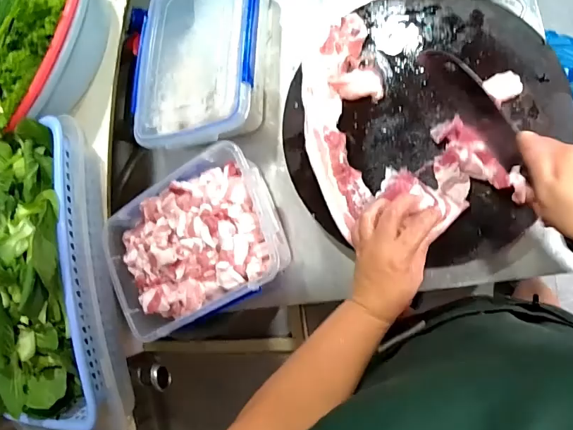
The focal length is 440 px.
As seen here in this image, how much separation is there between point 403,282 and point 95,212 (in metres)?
0.458

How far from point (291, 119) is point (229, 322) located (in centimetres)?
98.8

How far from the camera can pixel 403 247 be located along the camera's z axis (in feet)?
1.339

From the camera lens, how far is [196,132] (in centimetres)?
54.4

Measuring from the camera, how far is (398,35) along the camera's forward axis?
19.30 inches

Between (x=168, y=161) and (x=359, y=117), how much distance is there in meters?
0.305

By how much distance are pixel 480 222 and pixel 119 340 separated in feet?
1.704

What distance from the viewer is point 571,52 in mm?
974

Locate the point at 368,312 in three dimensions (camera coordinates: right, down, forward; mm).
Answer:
(80, 97, 419)

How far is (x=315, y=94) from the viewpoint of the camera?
502mm

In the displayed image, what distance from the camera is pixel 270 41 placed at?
0.609m

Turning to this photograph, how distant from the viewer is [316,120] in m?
0.499

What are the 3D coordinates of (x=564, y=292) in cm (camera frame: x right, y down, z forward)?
(74.5, 20.5, 98.5)

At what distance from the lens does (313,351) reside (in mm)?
390

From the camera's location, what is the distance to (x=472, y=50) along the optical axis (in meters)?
0.453

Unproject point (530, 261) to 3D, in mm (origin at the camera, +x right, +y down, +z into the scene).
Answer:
(287, 53, 454)
